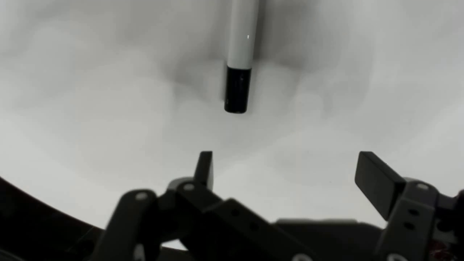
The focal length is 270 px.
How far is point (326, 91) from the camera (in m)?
0.224
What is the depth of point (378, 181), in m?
0.135
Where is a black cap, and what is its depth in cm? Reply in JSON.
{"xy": [239, 76], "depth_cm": 20.5}
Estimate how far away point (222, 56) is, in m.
0.204
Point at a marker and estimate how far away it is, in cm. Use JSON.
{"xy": [244, 19], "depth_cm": 19.1}
